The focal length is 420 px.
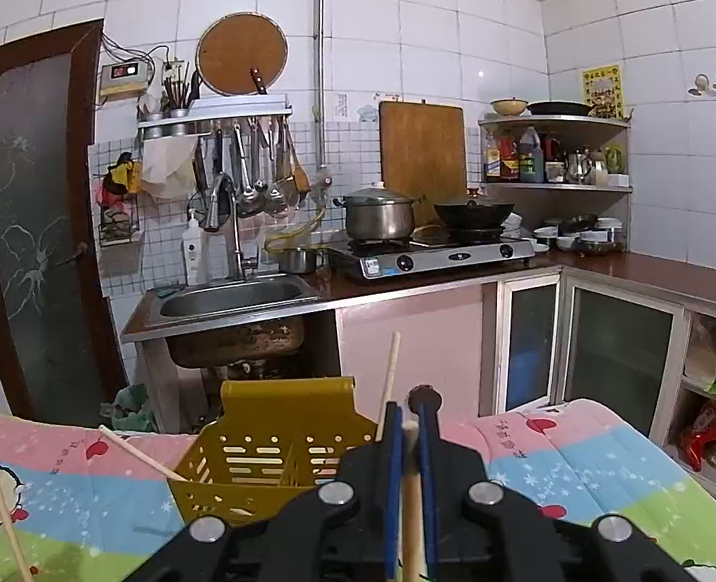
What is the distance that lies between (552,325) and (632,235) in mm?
693

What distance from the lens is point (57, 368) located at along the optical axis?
4.684ft

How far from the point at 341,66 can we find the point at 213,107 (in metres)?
0.571

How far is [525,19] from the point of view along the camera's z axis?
1863 mm

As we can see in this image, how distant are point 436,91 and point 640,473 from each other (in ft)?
6.032

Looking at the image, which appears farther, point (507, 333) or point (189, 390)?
point (189, 390)

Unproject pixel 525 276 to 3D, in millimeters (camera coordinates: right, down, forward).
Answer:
(605, -56, 1428)

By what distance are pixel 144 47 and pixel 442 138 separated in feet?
4.507

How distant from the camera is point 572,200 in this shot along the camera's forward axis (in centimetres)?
193.7

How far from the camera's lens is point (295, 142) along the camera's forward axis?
160.2cm

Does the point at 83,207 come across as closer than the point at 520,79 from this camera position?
Yes

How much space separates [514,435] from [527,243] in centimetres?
121.7

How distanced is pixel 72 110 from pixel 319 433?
1665 millimetres

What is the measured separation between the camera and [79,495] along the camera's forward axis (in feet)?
1.202

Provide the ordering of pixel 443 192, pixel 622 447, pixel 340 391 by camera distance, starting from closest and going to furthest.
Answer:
1. pixel 340 391
2. pixel 622 447
3. pixel 443 192

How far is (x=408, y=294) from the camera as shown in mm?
1233

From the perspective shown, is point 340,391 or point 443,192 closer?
point 340,391

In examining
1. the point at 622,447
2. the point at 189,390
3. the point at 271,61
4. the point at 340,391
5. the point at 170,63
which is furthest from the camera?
the point at 189,390

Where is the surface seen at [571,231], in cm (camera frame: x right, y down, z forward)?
(104.0, -30.0, 184.6)

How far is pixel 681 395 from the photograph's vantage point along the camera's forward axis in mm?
1054

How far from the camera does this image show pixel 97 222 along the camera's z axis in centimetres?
138.4

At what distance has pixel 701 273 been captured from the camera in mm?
1235

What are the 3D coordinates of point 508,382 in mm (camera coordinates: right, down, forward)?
(577, 352, 1510)
